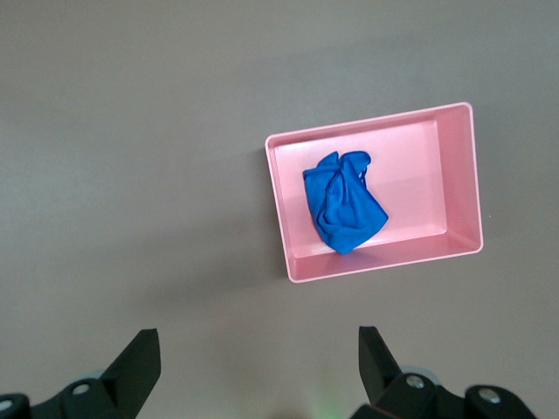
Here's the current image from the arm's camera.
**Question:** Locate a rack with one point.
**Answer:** Not visible

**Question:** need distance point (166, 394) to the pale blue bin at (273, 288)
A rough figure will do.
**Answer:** Not in frame

